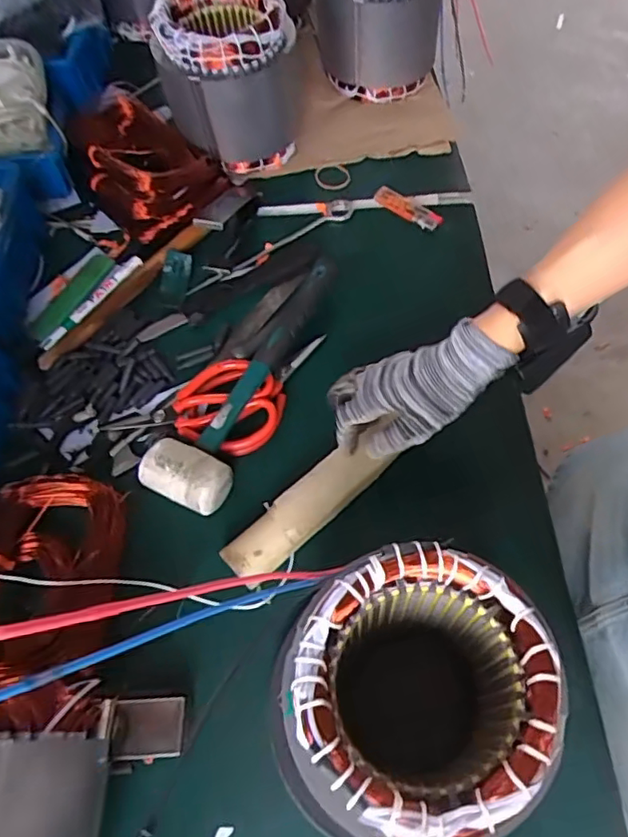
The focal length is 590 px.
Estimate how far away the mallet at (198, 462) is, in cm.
56.5
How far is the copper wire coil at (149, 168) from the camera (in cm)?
68.3
